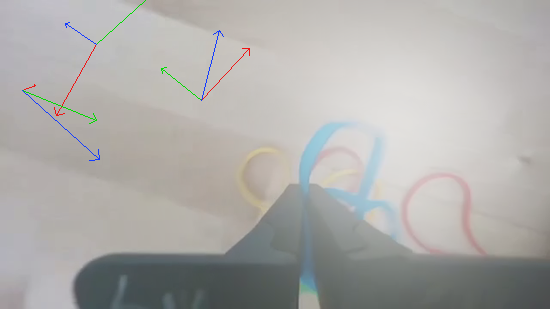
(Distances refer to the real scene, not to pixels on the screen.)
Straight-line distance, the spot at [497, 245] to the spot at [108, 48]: 0.235 meters.
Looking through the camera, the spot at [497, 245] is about 0.154 meters away.
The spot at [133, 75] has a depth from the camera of 0.144 meters.
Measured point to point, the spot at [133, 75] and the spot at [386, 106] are 0.132 meters apart.
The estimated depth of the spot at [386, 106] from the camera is 0.144 meters.
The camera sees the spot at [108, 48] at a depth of 0.142 meters.
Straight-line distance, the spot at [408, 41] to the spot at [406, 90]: 0.024 meters.
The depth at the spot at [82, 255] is 0.159 meters.
